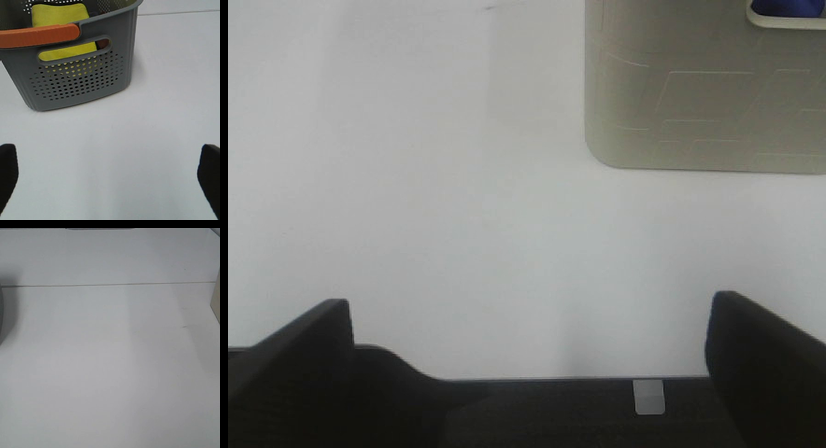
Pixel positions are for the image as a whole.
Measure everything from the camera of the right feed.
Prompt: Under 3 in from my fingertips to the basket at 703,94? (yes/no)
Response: no

